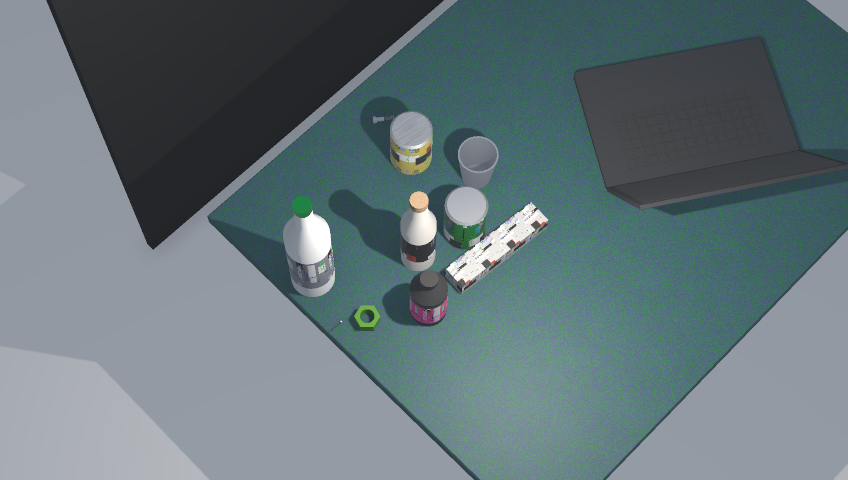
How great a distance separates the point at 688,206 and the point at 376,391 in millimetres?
845

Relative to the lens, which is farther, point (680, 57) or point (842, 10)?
point (842, 10)

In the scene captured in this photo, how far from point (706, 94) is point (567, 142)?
272 mm

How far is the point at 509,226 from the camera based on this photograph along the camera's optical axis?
2560mm

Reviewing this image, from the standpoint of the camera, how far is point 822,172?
2433 mm

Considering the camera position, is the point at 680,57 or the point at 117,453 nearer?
the point at 680,57

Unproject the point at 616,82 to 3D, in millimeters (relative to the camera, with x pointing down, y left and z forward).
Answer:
(-287, -351, 2702)

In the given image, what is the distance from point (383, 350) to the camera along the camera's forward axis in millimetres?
2509

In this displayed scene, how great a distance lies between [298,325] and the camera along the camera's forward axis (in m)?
3.17

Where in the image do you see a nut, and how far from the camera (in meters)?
[367, 325], 2.505 meters

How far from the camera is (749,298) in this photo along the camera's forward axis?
2.55 m

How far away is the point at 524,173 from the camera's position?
2.64 m

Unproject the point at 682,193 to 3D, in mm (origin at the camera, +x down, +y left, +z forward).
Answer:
(-76, -425, 2437)

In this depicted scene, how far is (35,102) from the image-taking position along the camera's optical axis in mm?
3379

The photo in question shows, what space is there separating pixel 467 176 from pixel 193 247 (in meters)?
0.89

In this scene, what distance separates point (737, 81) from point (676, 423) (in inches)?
30.73

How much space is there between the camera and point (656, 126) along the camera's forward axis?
8.750ft

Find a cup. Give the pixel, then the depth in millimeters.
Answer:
[477, 161], 2634 millimeters

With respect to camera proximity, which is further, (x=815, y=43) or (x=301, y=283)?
(x=815, y=43)
